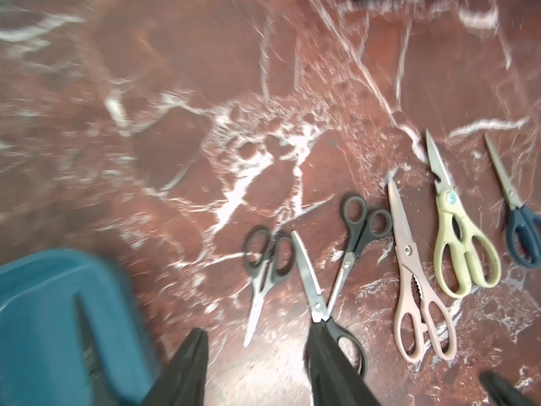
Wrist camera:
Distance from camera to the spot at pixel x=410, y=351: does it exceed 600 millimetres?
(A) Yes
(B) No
B
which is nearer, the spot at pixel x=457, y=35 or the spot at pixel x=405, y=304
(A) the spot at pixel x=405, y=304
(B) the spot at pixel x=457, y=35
A
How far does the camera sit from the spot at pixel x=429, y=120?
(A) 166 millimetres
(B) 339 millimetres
B
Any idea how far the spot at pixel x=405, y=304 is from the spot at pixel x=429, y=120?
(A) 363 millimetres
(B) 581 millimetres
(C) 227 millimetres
C
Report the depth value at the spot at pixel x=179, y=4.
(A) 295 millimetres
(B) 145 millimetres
A
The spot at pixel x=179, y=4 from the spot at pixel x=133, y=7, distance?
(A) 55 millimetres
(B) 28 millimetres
A
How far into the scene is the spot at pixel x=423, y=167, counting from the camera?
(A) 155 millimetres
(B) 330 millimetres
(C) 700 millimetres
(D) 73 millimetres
B
